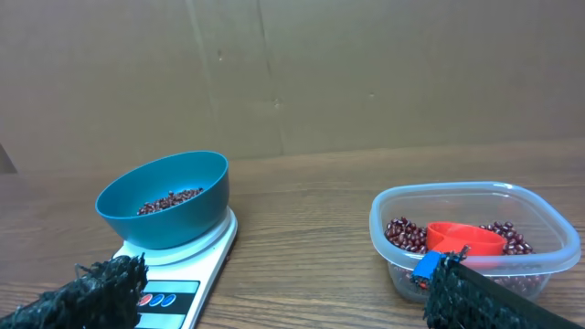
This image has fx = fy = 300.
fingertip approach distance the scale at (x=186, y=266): 19.1 centimeters
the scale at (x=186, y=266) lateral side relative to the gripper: Left
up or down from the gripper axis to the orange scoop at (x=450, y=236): Down
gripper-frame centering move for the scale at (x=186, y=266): 12.3 centimeters left / 18.2 centimeters down
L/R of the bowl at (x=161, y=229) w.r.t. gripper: Left
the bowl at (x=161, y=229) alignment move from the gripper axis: 14.4 centimeters left / 13.2 centimeters down
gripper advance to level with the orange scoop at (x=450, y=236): 15.1 centimeters
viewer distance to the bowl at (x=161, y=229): 32.8 centimeters
